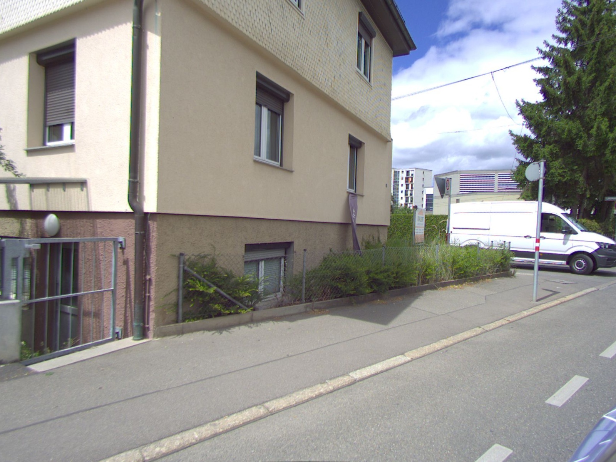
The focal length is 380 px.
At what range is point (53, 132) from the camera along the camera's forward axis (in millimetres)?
5974

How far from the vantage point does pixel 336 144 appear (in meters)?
8.67

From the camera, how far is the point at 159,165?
4.42 m

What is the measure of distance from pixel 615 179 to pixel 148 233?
82.6 feet

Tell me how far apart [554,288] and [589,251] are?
227 inches

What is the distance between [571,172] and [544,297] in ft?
57.4

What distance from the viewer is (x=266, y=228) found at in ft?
21.0

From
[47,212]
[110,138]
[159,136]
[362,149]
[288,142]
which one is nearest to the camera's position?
[159,136]

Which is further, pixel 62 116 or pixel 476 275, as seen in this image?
pixel 476 275

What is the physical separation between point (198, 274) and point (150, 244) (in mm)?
710

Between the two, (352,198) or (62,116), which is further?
(352,198)

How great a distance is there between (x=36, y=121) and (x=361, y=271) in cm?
560

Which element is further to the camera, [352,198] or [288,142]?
[352,198]

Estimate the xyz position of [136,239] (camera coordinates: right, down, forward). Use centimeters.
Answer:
(-202, 10, 449)

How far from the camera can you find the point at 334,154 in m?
8.58

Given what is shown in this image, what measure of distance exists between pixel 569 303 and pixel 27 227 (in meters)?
9.98

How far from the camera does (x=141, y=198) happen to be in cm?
451

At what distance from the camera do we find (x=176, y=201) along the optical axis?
4.66 metres

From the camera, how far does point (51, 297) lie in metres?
5.78

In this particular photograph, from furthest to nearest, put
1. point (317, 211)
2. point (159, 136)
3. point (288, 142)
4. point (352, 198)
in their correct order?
point (352, 198), point (317, 211), point (288, 142), point (159, 136)

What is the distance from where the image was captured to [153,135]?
14.5 ft

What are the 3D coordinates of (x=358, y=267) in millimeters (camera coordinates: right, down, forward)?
(938, 648, 7131)

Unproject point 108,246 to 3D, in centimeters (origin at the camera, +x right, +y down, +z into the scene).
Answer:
(-253, 19, 485)
